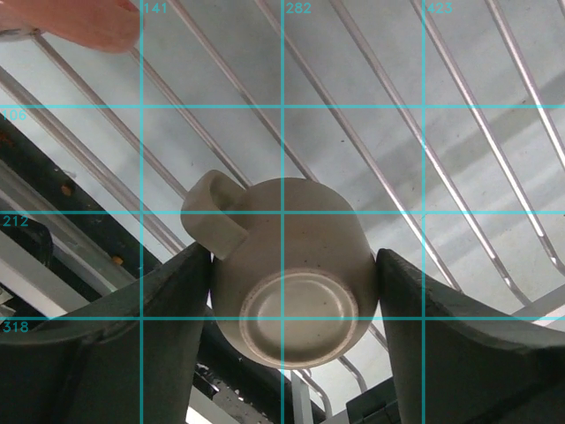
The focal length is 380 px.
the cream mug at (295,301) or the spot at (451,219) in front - The cream mug at (295,301).
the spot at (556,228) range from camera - 0.224 meters.
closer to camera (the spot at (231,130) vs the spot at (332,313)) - The spot at (332,313).
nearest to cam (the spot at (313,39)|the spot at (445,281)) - The spot at (313,39).
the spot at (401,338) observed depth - 0.110 meters.
